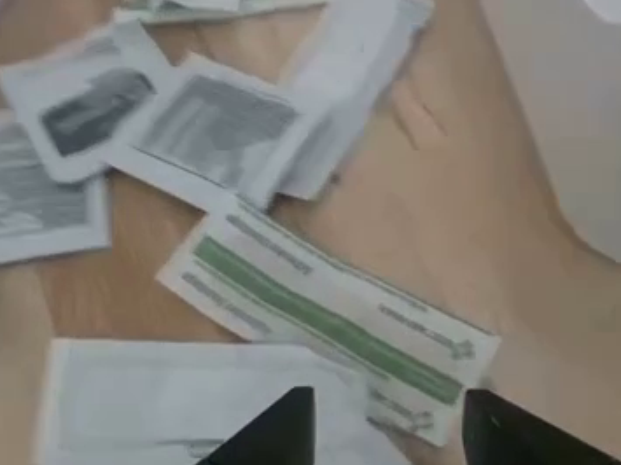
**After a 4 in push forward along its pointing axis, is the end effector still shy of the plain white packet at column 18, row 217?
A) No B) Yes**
A) No

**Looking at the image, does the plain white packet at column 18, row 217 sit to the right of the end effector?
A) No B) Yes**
A) No

